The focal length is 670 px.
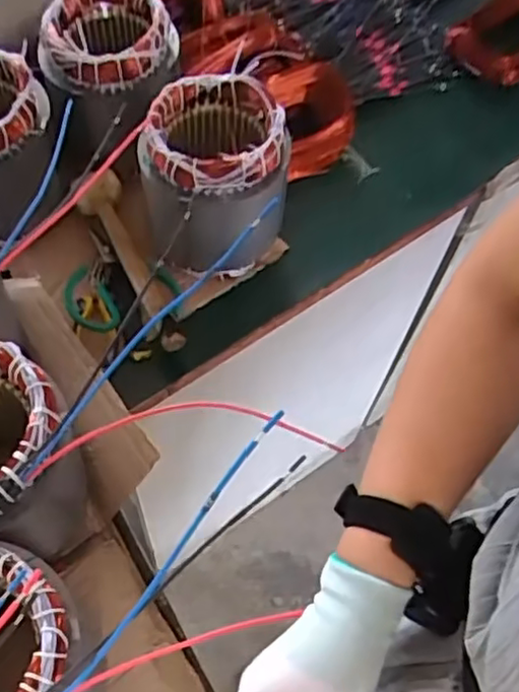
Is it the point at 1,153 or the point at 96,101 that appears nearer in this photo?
the point at 1,153

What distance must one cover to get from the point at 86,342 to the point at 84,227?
158 millimetres

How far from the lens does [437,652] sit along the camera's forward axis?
1.333 ft

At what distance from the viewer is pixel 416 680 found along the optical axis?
0.401 metres

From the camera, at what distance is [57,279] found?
2.642 feet

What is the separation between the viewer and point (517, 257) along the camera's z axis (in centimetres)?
38.5

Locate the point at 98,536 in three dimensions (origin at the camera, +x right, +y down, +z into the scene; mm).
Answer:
(-145, 171, 564)

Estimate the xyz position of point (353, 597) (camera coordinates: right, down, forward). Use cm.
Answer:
(5.5, 15.0, 38.2)

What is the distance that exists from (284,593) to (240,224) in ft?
3.049

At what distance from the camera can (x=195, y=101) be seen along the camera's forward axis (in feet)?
2.532

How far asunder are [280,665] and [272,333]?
1.626ft

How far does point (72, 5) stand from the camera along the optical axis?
33.53 inches

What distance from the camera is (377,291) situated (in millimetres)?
959

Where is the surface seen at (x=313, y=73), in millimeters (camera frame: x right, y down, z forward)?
(58, -323, 939)

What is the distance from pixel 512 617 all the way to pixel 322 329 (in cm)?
63.7

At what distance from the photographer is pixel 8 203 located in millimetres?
817

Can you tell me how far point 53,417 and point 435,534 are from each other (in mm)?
265

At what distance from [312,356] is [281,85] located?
34.4cm

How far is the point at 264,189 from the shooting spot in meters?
0.730
